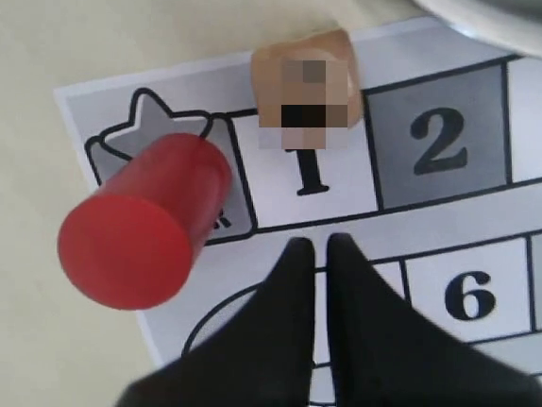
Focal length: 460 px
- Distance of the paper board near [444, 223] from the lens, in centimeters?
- 17.3 cm.
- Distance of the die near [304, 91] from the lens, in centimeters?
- 12.7 cm.
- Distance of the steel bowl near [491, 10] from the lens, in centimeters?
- 10.7 cm.
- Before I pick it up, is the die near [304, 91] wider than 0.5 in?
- yes
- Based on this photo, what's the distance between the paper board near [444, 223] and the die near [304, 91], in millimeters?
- Looks like 81 mm.
